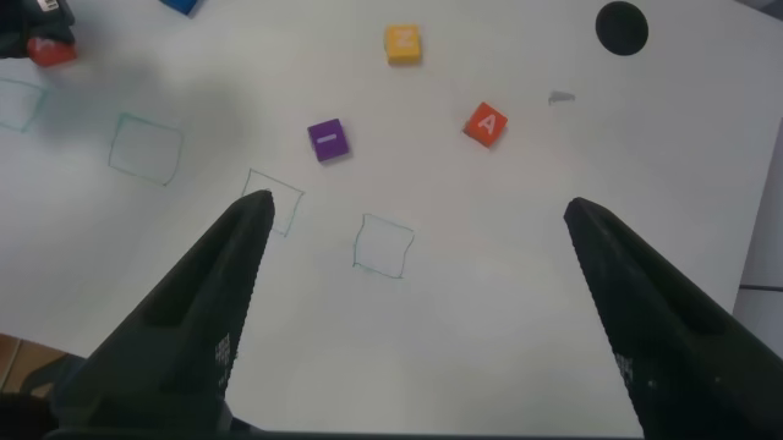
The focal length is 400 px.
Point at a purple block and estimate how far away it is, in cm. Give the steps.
Pixel: (327, 136)
Edges: (322, 122), (334, 157)
Size in the image = √((334 - 322)² + (157 - 122)²) = 37 px
Physical size ≈ 3.3 cm
Distance = focal length · physical size / size in the image = 400 · 3.3 / 37 = 35.7 cm
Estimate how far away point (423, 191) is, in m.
0.38
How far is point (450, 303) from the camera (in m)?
0.37
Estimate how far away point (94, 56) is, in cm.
35.1
